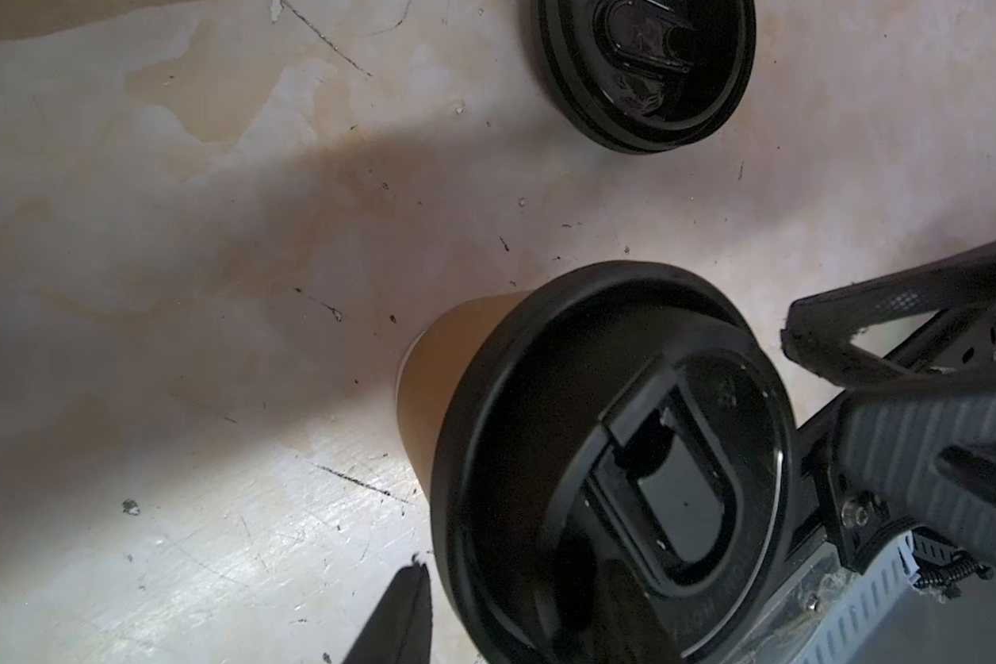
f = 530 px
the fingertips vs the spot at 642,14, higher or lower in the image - lower
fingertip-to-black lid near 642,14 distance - 0.201 m
